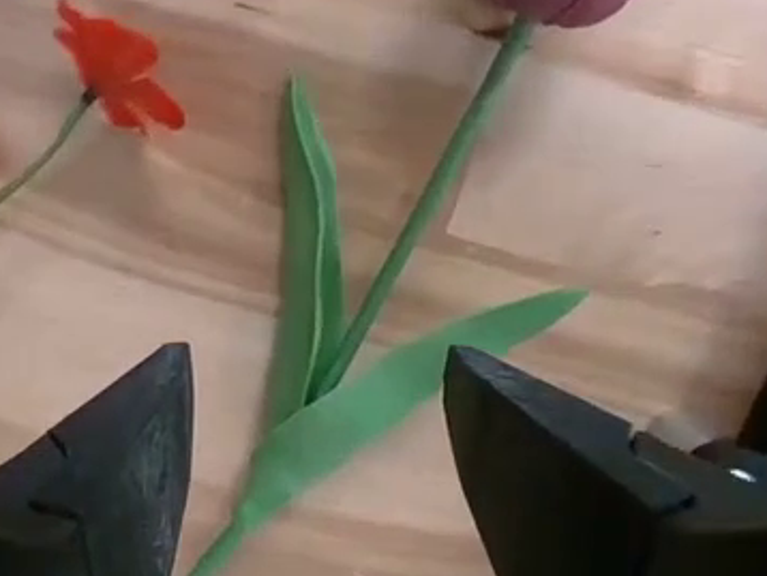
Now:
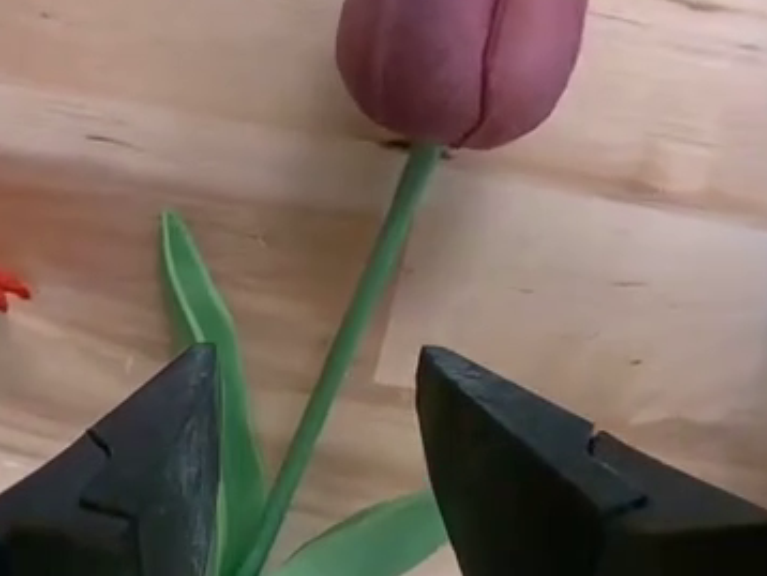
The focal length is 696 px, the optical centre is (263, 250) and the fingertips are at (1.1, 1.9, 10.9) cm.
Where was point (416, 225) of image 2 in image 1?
[499, 101]
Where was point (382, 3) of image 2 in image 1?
out of view
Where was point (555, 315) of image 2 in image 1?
[598, 189]
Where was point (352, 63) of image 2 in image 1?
out of view
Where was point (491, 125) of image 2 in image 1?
[583, 4]
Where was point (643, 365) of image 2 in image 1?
[663, 235]
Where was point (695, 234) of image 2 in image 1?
[715, 129]
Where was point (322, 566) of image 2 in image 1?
[391, 373]
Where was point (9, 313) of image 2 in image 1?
[147, 151]
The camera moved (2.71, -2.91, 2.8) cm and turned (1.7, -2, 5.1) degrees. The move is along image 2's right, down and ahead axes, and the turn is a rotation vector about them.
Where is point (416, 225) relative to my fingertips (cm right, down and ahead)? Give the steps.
In image 1: (499, 101)
Lens distortion: small
With the camera's turn undone = (499, 101) rotated by (-1.7, 2, -5.1) degrees = (511, 99)
Shift in y = 99 - 225 = -126 px
Pixels from centre = 99 - 250 = -151 px
Depth = (focal length * move down - pixels from centre * move ahead) / shift = (696 * (-2.91) - (-151) * 2.8) / (-126) = (-2025.36 - (-422.8)) / (-126) = -1602.56 / (-126) = 12.7 cm
Right of the camera = (x - centre x) * depth / focal length = (416 - 263) * 12.7 / 696 = 2.8 cm
Down from the camera = (y - centre y) * depth / focal length = (225 - 250) * 12.7 / 696 = -0.5 cm
From the fingertips = (right, down, depth) - fingertips = (2.8, -0.5, 12.7) - (1.1, 1.9, 10.9) = (1.7, -2.4, 1.8) cm
Would the fingertips close on that exact spot? no
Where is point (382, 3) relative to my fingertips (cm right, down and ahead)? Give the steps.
In image 1: out of view, so can't triangulate
Estimated depth: about 9.3 cm
Right of the camera = (x - centre x) * depth / focal length = (382 - 263) * 9.3 / 696 = 1.6 cm
Down from the camera = (y - centre y) * depth / focal length = (3 - 250) * 9.3 / 696 = -3.3 cm
From the fingertips = (right, down, depth) - fingertips = (1.6, -3.3, 9.3) - (1.1, 1.9, 10.9) = (0.5, -5.2, -1.6) cm
Would the fingertips close on that exact spot? no
